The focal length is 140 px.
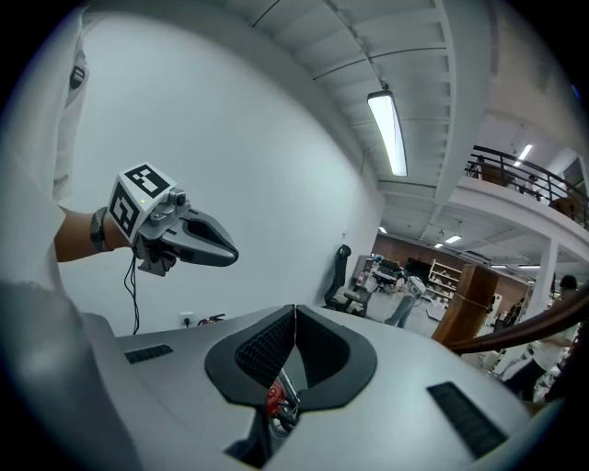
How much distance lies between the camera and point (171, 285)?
614 millimetres

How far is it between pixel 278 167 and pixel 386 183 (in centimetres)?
241.5

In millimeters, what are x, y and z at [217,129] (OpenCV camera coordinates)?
(-428, -577, 582)

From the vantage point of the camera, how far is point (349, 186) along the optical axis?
64.68 inches

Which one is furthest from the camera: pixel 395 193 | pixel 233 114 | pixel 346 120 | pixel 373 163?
pixel 395 193

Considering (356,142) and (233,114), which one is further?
(356,142)

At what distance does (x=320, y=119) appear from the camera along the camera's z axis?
103.9 centimetres

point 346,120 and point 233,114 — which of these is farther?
point 346,120

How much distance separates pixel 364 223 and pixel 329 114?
6.017 feet

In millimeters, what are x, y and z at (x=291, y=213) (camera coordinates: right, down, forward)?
(-47, -180, 1116)

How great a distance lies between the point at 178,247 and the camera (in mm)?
148

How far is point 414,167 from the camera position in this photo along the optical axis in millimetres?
1598

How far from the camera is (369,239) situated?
2840 mm

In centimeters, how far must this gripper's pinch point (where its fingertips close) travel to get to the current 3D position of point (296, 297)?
152.0

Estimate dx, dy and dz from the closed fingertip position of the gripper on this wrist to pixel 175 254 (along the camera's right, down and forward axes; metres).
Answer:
(-0.157, -0.029, 0.046)

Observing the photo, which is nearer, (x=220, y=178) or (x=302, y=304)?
(x=220, y=178)

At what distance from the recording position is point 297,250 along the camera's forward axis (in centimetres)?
128.8

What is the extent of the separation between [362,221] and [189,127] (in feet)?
7.927

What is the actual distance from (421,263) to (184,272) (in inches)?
283.68

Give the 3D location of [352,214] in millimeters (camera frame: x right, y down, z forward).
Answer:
(779, -304, 1893)

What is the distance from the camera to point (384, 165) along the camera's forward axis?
6.125 feet

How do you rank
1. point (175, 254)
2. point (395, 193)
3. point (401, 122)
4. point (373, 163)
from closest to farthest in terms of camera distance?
point (175, 254) → point (401, 122) → point (373, 163) → point (395, 193)

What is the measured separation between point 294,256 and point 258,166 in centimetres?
81.3

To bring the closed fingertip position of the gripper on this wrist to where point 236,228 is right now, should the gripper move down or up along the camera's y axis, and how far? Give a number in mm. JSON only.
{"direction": "up", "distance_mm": 101}

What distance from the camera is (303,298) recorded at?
5.194 feet

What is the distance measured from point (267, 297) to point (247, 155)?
3.664 feet

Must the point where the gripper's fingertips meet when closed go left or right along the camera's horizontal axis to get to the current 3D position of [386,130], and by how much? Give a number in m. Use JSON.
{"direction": "right", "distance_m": 0.751}
